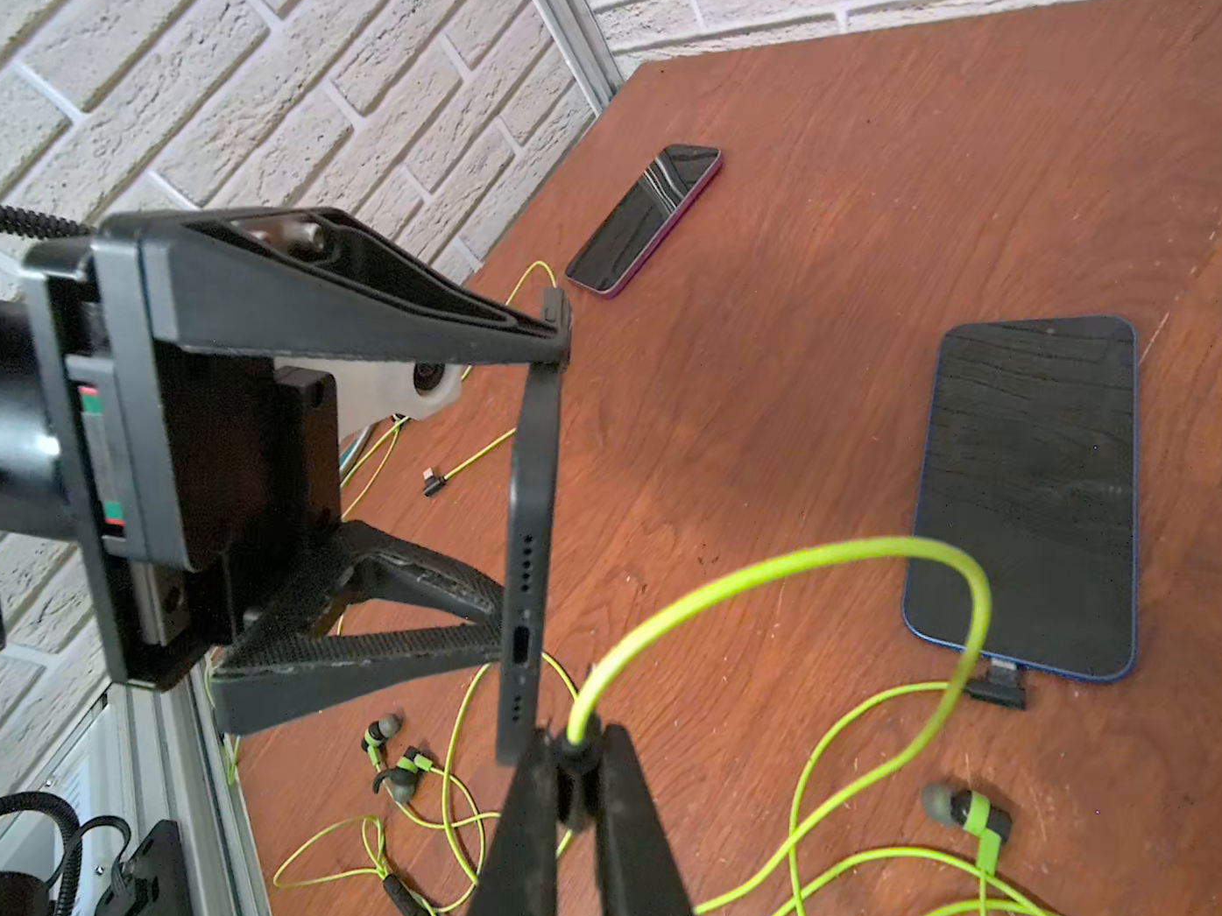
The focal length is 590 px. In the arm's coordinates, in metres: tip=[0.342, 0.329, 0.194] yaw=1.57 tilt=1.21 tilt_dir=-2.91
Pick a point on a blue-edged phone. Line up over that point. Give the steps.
Blue-edged phone: at (1029, 494)
Spot straight below the gripper: (584, 764)
Offset right in the picture ≈ 0.103 m
Offset up in the picture ≈ 0.109 m
Picture right, in the arm's axes = (cos(yaw), sin(yaw)) = (cos(1.57), sin(1.57)) = (0.001, 1.000)
Picture up, in the arm's axes = (-sin(yaw), cos(yaw)) = (-1.000, 0.001)
Move = offset right × picture right + offset up × picture up = 0.103 × (0.001, 1.000) + 0.109 × (-1.000, 0.001) = (-0.109, 0.103) m
Target = tip + move = (0.342, 0.329) + (-0.109, 0.103) = (0.233, 0.432) m
Length of the move = √((-0.109)² + 0.103²) = 0.150 m
Lined up already (within 0.02 m)? 0.150 ≥ 0.02, so no
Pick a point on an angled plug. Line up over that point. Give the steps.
Angled plug: at (999, 690)
Spot straight below the gripper: (584, 764)
Offset right in the picture ≈ 0.068 m
Offset up in the picture ≈ 0.044 m
Picture right, in the arm's axes = (cos(yaw), sin(yaw)) = (cos(1.57), sin(1.57)) = (0.001, 1.000)
Picture up, in the arm's axes = (-sin(yaw), cos(yaw)) = (-1.000, 0.001)
Move = offset right × picture right + offset up × picture up = 0.068 × (0.001, 1.000) + 0.044 × (-1.000, 0.001) = (-0.044, 0.068) m
Target = tip + move = (0.342, 0.329) + (-0.044, 0.068) = (0.298, 0.397) m
Length of the move = √((-0.044)² + 0.068²) = 0.081 m
Lined up already (within 0.02 m)? 0.081 ≥ 0.02, so no
